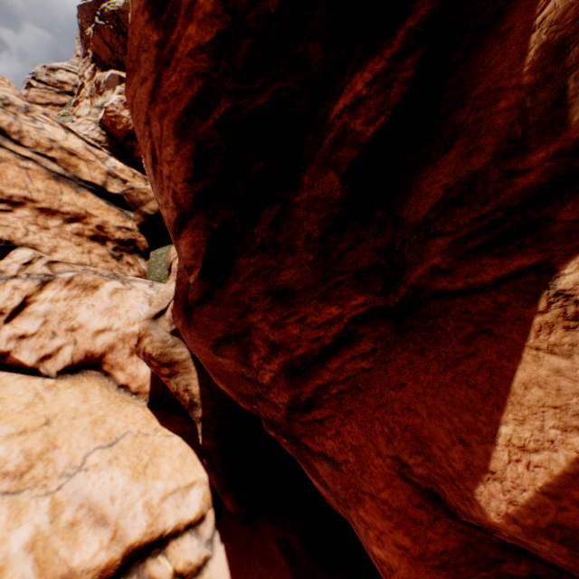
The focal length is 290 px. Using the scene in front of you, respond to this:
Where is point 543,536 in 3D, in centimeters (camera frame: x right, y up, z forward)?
(159, -154, 181)

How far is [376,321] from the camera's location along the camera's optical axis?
10.3 feet

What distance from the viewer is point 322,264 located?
148 inches

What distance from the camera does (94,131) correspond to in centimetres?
2941

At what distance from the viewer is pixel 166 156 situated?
3.72 m

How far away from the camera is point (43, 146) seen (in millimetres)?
16562

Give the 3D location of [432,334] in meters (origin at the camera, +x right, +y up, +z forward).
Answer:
(1.27, -0.40, 2.57)

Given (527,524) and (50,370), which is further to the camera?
(50,370)

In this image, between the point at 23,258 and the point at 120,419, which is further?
the point at 23,258

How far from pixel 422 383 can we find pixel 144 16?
4686 mm

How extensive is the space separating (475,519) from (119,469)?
8248 millimetres

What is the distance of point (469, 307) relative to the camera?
2.28 metres

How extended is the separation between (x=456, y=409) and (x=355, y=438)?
1.37 metres

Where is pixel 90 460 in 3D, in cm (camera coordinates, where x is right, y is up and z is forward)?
(-513, -443, 747)

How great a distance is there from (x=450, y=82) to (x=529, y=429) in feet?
8.67

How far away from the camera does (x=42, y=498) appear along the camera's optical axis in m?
6.64

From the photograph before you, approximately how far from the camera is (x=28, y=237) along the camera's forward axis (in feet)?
43.4

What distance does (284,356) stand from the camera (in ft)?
12.8

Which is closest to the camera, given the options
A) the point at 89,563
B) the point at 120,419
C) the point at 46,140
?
the point at 89,563

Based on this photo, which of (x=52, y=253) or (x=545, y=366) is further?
(x=52, y=253)

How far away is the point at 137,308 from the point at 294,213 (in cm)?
1008

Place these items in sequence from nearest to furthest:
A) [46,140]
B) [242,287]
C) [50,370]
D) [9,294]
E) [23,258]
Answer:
1. [242,287]
2. [50,370]
3. [9,294]
4. [23,258]
5. [46,140]

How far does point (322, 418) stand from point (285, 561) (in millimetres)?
4422
